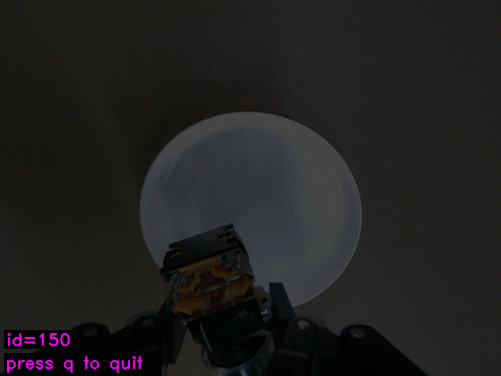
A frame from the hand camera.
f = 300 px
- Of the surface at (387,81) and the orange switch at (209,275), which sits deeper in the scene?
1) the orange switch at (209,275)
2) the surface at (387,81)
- 2) the surface at (387,81)
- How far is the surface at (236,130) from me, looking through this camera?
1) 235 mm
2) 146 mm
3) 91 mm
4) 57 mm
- 1) 235 mm
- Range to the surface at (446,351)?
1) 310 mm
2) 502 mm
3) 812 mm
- 1) 310 mm
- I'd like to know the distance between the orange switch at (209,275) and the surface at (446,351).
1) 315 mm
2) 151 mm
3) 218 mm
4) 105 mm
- 1) 315 mm
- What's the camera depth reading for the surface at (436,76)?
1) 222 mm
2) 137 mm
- 1) 222 mm
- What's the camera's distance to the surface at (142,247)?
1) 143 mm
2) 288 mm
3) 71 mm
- 2) 288 mm
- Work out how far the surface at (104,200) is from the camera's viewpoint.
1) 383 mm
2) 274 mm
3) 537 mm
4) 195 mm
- 2) 274 mm
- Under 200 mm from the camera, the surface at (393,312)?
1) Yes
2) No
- 2) No
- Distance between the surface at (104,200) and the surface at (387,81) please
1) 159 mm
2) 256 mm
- 2) 256 mm
